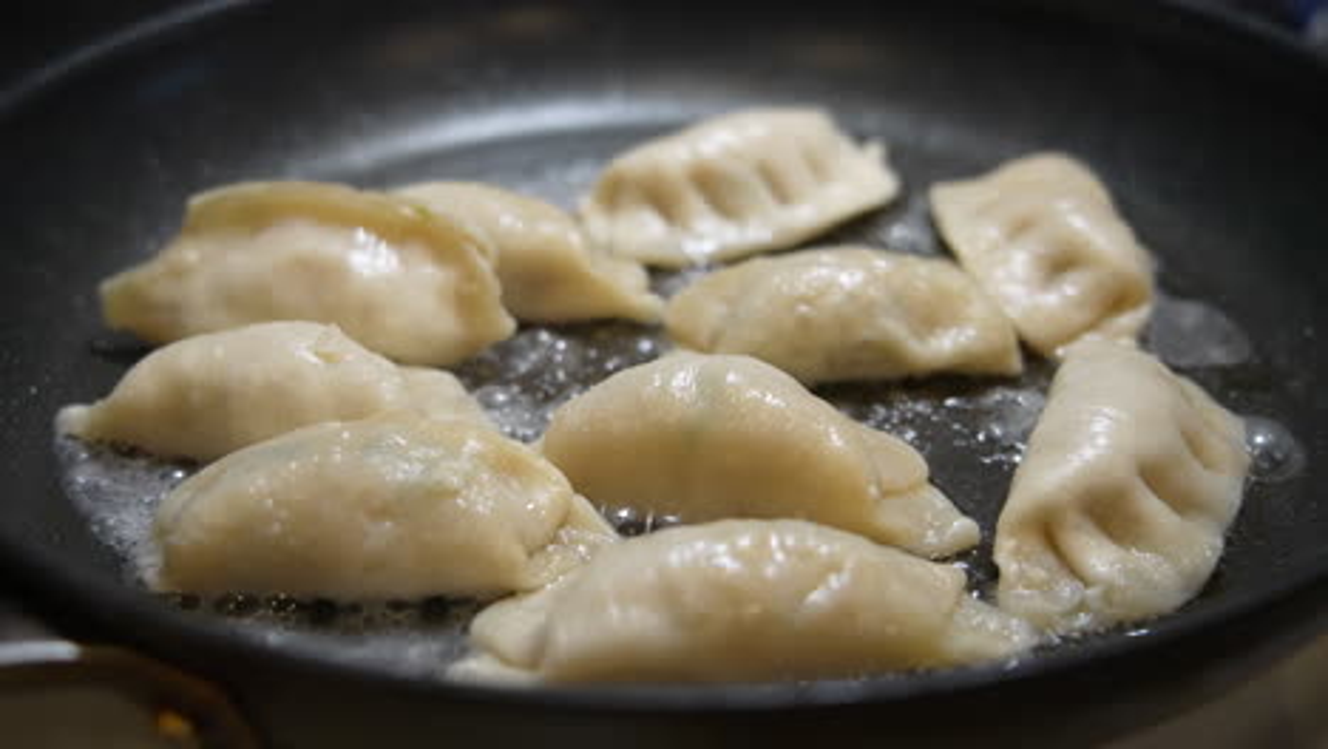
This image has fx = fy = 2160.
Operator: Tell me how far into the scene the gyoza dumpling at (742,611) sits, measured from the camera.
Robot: Roughly 32.0 centimetres from the viewpoint.
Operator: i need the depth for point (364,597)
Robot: 34.8 centimetres or so.
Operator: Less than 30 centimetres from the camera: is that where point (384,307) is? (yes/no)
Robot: no
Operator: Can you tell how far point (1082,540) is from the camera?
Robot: Roughly 36.0 centimetres.
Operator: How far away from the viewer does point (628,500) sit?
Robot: That's 37.0 centimetres.
